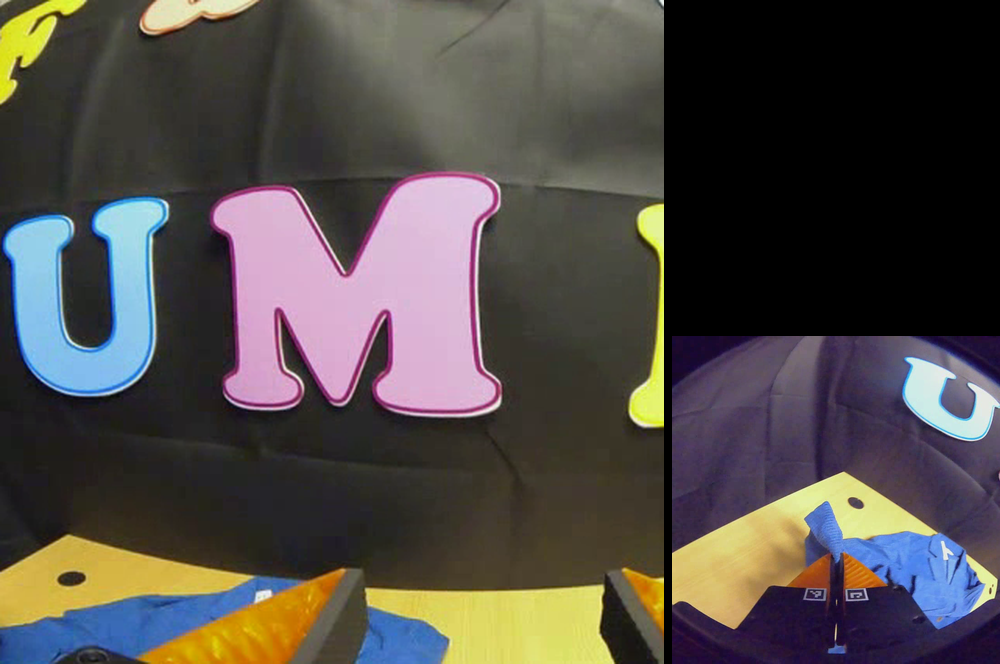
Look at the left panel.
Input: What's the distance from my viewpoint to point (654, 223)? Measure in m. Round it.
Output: Depth: 0.49 metres.
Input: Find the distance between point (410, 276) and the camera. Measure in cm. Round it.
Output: About 57 centimetres.
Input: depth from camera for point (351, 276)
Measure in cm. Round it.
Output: Maybe 59 centimetres.
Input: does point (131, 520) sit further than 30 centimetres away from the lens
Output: yep
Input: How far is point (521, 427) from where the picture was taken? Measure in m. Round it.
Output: 0.56 metres, roughly.
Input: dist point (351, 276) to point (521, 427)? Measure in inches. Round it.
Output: About 11 inches apart.
